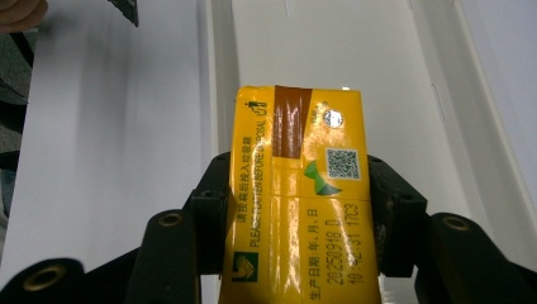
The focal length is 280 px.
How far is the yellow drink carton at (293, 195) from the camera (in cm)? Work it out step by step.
Actual size ≈ 3.9 cm
Edges: (231, 195), (369, 195)
Size in pixels = 369 − 231 = 138 px
Depth = focal length × actual size ÷ size in pixels = 280 × 3.9 ÷ 138 = 7.9 cm
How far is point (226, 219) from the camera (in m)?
0.07
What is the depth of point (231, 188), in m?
0.08
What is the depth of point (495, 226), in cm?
19.9
